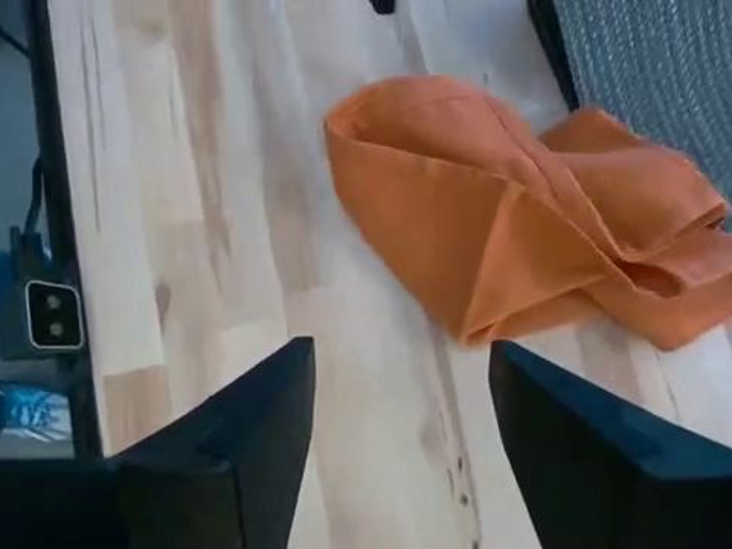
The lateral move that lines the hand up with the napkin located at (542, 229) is 8.3 centimetres to the right.
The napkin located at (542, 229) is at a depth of 25.4 centimetres.
